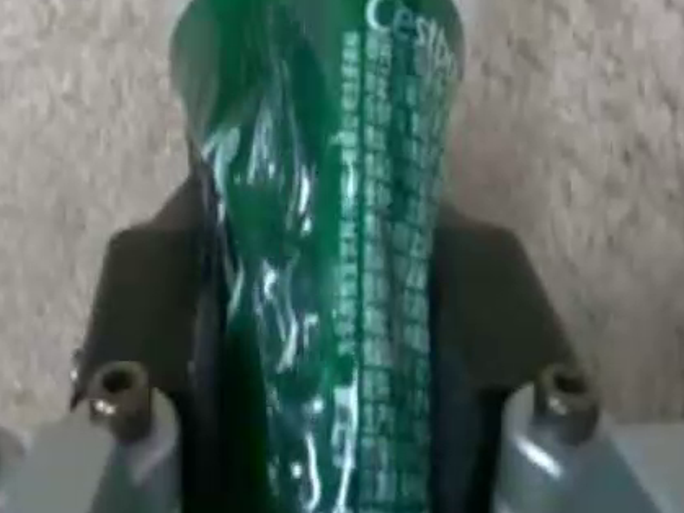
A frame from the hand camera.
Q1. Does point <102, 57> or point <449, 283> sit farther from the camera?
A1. Point <102, 57> is deeper.

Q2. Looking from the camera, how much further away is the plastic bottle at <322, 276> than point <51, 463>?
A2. It's 2.2 cm farther away.

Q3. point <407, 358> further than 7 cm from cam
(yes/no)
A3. Yes

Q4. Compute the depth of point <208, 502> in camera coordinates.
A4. The depth is 9.3 cm.

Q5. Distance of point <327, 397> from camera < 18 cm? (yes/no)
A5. Yes

